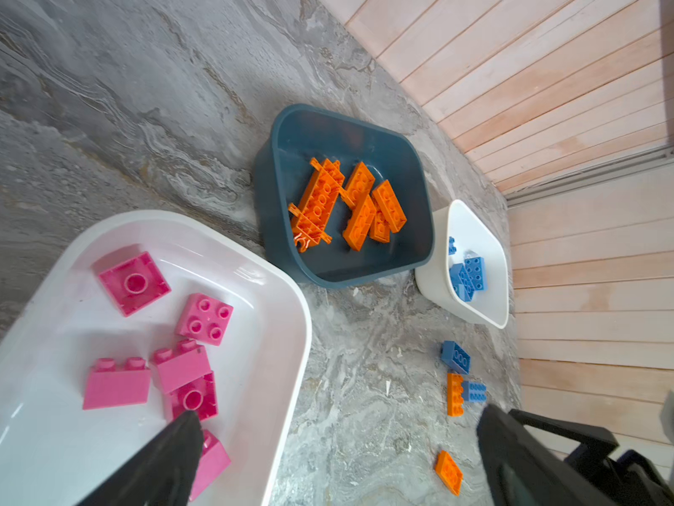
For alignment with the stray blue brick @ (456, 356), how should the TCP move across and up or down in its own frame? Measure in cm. Move 20.3cm to the right and 26.1cm down.
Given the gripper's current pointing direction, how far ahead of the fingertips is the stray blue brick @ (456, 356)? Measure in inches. Approximately 11.6in.
